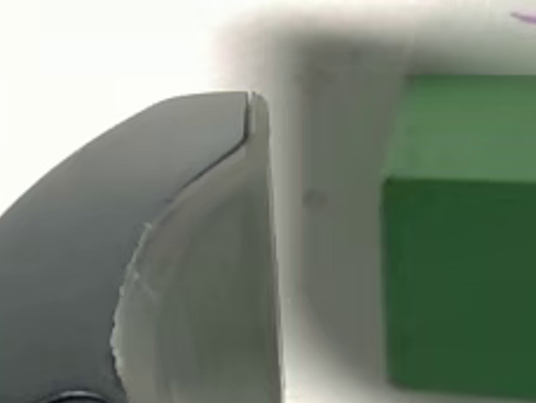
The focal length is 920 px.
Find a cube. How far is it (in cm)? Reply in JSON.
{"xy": [525, 237], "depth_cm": 13.7}
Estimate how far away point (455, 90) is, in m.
0.161
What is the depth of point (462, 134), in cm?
14.7
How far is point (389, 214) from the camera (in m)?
0.141
